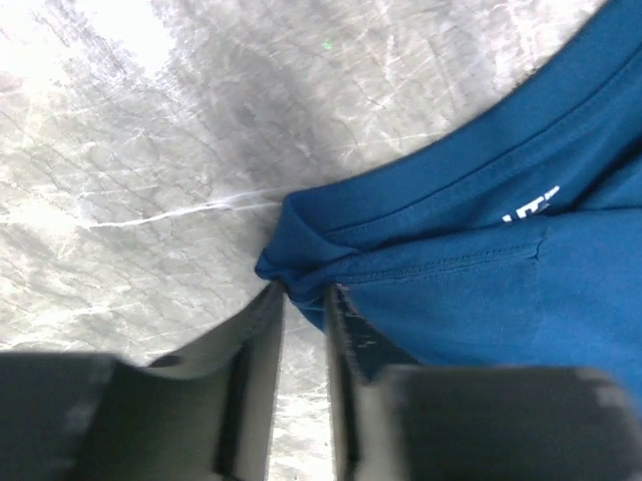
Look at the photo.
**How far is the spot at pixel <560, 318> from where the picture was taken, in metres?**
0.187 metres.

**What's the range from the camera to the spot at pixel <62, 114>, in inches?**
4.3 inches.

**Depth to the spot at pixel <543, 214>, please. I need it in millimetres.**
151 millimetres.

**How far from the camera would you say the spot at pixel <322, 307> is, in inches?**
6.2 inches.

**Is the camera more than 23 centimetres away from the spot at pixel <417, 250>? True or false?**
False.

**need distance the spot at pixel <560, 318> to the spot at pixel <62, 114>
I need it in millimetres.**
216 millimetres.

